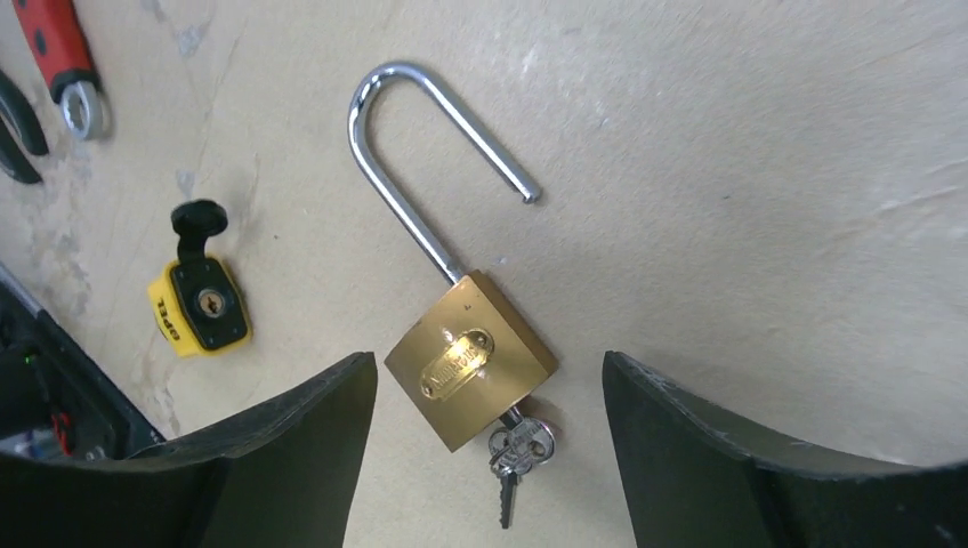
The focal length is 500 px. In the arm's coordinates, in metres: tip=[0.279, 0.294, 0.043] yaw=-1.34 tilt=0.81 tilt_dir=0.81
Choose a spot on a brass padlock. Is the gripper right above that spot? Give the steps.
Brass padlock: pixel (468, 362)
Going straight down, the gripper lands at: (516, 351)
Error right in the image ≈ -0.018 m
Error up in the image ≈ -0.005 m
Image right, in the arm's axes = (cos(yaw), sin(yaw)) = (cos(-1.34), sin(-1.34)) = (0.229, -0.973)
Image up, in the arm's axes = (-sin(yaw), cos(yaw)) = (0.973, 0.229)
Move = error right × image right + error up × image up = -0.018 × (0.229, -0.973) + (-0.005) × (0.973, 0.229) = (-0.009, 0.016) m
Goal = tip + move = (0.279, 0.294) + (-0.009, 0.016) = (0.270, 0.310) m
Distance to move = √((-0.009)² + 0.016²) = 0.018 m
Lined up (within 0.02 m)? 0.018 < 0.02, so yes
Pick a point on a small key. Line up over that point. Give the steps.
Small key: pixel (509, 480)
Going straight down, the gripper lands at: (516, 351)
Error right in the image ≈ -0.010 m
Error up in the image ≈ -0.057 m
Image right, in the arm's axes = (cos(yaw), sin(yaw)) = (cos(-1.34), sin(-1.34)) = (0.229, -0.973)
Image up, in the arm's axes = (-sin(yaw), cos(yaw)) = (0.973, 0.229)
Move = error right × image right + error up × image up = -0.010 × (0.229, -0.973) + (-0.057) × (0.973, 0.229) = (-0.058, -0.003) m
Goal = tip + move = (0.279, 0.294) + (-0.058, -0.003) = (0.221, 0.291) m
Distance to move = √((-0.058)² + (-0.003)²) = 0.058 m
Lined up before moving (within 0.02 m)? 0.058 ≥ 0.02, so no
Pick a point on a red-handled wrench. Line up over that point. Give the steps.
Red-handled wrench: pixel (58, 56)
Going straight down, the gripper lands at: (516, 351)
Error right in the image ≈ -0.273 m
Error up in the image ≈ 0.128 m
Image right, in the arm's axes = (cos(yaw), sin(yaw)) = (cos(-1.34), sin(-1.34)) = (0.229, -0.973)
Image up, in the arm's axes = (-sin(yaw), cos(yaw)) = (0.973, 0.229)
Move = error right × image right + error up × image up = -0.273 × (0.229, -0.973) + 0.128 × (0.973, 0.229) = (0.062, 0.295) m
Goal = tip + move = (0.279, 0.294) + (0.062, 0.295) = (0.341, 0.589) m
Distance to move = √(0.062² + 0.295²) = 0.301 m
Lined up before moving (within 0.02 m)? 0.301 ≥ 0.02, so no
